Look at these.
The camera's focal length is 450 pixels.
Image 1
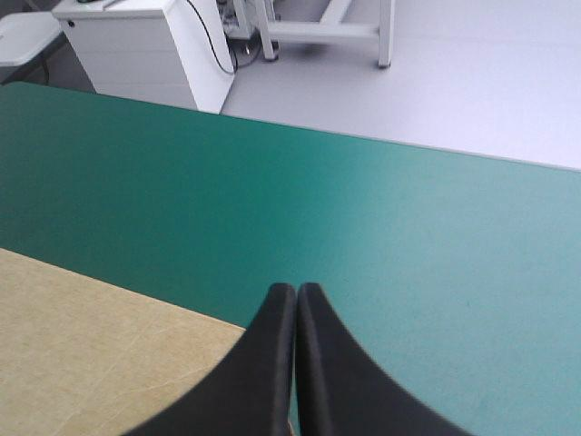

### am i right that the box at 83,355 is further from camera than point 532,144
no

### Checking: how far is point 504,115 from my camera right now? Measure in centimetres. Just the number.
184.1

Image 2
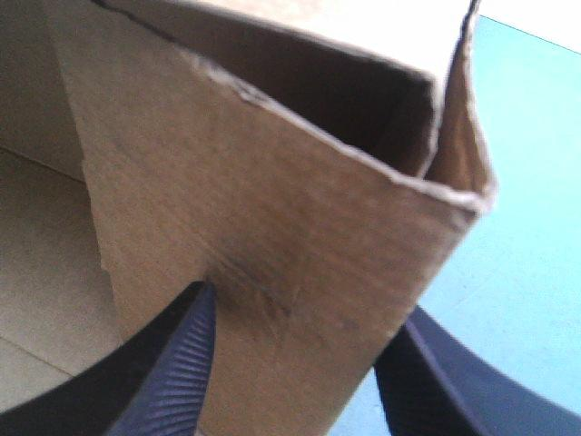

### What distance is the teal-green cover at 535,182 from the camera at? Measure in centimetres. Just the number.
32.7

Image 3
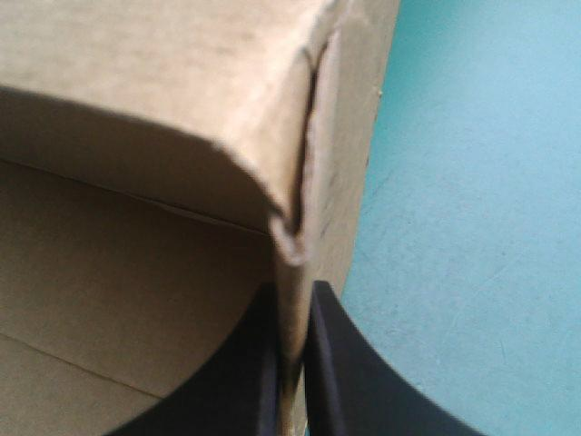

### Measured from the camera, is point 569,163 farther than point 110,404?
yes

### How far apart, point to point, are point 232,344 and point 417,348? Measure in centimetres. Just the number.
15.9

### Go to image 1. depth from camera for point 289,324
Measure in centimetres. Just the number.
9.5

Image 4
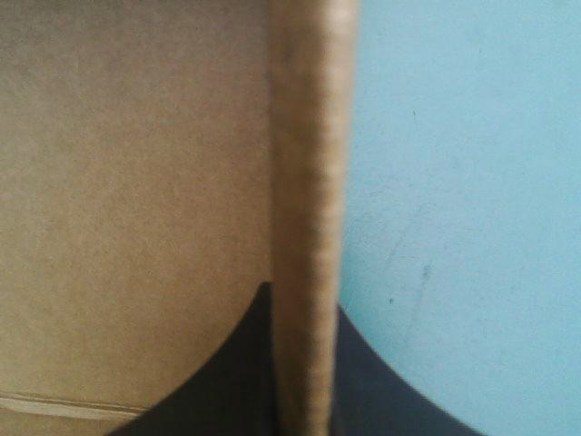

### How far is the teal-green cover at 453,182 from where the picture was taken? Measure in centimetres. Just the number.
39.3

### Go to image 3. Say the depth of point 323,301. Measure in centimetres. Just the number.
10.5

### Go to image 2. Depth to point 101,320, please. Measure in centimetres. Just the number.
23.4

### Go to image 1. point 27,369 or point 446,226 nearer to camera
point 27,369

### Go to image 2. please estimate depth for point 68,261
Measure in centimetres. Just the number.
25.1

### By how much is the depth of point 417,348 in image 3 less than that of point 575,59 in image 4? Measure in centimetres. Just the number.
18.6

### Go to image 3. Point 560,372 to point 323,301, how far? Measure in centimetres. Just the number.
17.2

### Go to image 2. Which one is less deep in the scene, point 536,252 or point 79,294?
point 79,294

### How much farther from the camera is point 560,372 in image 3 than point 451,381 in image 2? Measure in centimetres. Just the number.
13.9

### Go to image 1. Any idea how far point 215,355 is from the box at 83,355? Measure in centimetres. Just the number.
12.8

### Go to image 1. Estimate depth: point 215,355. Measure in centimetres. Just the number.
41.3

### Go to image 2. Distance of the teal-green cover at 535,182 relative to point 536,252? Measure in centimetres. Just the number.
6.3

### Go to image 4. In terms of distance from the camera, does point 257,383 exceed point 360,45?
no

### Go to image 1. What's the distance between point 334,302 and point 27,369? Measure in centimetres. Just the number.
29.8

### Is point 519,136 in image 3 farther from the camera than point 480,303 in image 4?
no

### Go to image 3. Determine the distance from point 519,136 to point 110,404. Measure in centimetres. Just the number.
28.0

